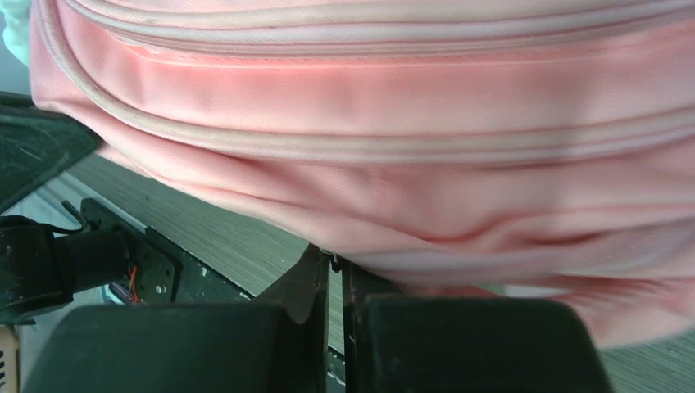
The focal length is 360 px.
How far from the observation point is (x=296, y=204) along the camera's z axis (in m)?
0.116

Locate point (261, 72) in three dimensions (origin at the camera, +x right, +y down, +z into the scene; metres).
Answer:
(-0.025, -0.040, 0.110)

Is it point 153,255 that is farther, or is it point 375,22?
point 153,255

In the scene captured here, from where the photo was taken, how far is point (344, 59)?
102 mm

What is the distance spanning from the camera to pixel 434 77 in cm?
9.7

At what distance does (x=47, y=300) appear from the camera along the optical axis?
0.320m

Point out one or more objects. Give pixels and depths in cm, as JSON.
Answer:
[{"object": "bag", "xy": [393, 98], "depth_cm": 10.0}]

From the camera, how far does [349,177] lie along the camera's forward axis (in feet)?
0.359

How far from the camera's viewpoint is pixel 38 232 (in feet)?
1.081

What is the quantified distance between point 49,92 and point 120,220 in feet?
1.049

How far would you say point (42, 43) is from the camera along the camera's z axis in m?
0.142

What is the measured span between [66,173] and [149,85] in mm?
477

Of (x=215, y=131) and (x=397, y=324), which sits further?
(x=215, y=131)

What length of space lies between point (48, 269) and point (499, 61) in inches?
15.87

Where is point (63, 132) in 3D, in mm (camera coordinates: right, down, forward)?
(-107, -26, 134)

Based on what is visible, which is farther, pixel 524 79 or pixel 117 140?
pixel 117 140

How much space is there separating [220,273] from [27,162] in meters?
0.223

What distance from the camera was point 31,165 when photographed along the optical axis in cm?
13.5
